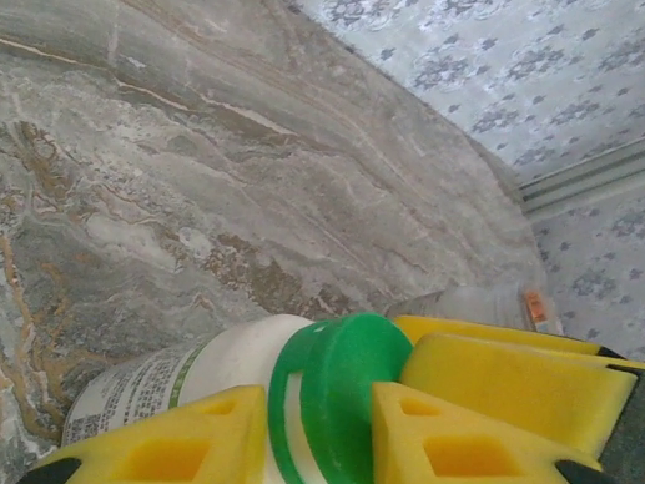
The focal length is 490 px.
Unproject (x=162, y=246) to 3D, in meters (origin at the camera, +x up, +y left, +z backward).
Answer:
(-0.002, 0.066, -0.200)

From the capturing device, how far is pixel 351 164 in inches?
13.18

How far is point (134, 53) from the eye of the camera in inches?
8.71

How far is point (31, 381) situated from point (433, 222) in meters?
0.32

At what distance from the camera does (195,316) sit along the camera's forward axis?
0.662 feet

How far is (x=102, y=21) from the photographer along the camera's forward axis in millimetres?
213

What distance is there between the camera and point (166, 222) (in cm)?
20.6

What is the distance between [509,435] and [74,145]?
179 millimetres

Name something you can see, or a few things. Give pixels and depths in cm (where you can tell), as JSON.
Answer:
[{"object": "green cap", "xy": [358, 408], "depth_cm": 9.5}, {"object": "clear vial", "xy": [489, 302]}, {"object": "white bottle", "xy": [152, 396], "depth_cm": 12.0}]

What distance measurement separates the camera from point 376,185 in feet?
1.15

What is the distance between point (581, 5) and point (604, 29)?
0.04m

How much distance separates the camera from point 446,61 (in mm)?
427

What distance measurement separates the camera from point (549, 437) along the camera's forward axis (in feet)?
0.28

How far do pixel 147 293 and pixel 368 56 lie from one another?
30.2 centimetres

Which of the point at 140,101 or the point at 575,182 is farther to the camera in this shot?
the point at 575,182

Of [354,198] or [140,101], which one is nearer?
[140,101]

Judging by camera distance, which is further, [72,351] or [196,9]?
[196,9]

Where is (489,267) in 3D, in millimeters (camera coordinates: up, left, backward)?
(-24, -155, -460)
